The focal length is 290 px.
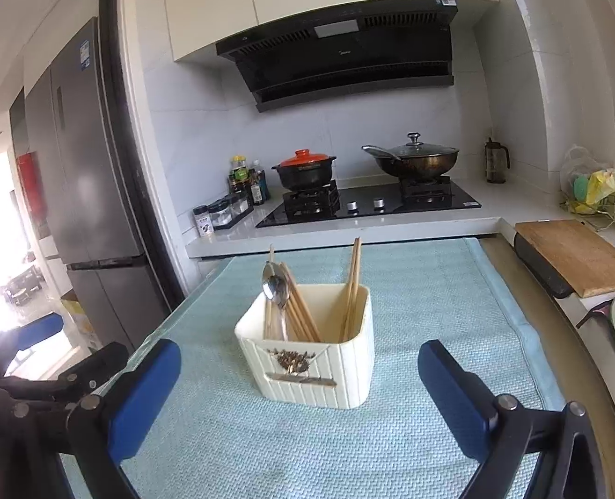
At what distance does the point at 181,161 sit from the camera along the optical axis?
3.218 feet

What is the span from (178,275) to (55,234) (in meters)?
1.000

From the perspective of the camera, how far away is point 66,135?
0.862 metres

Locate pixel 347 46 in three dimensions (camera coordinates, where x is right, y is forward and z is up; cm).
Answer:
(16.5, 92.6, 80.5)

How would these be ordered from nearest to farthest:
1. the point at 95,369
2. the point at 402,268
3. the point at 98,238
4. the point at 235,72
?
the point at 95,369, the point at 402,268, the point at 98,238, the point at 235,72

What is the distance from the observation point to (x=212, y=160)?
1.186m

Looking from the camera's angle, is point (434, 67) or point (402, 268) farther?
point (434, 67)

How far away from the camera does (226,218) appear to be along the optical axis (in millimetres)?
1077

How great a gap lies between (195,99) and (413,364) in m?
1.238

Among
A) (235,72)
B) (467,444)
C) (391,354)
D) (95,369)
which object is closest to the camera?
(467,444)

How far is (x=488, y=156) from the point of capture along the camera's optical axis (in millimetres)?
1028

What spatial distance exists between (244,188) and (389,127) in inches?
28.92

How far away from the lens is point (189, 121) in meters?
1.027

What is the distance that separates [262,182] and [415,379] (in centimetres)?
119.3

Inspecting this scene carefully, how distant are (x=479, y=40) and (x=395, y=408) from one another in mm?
1426

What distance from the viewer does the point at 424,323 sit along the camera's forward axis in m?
0.473

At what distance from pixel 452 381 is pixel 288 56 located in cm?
123.4

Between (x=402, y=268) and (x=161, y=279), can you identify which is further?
(x=161, y=279)

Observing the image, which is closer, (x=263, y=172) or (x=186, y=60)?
(x=186, y=60)

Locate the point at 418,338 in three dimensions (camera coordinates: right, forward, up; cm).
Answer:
(18.7, 44.2, -14.9)

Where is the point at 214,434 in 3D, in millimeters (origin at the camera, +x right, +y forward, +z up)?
(-130, 330, -262)

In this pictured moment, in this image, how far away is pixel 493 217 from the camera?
694 millimetres

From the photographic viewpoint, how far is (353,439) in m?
0.294
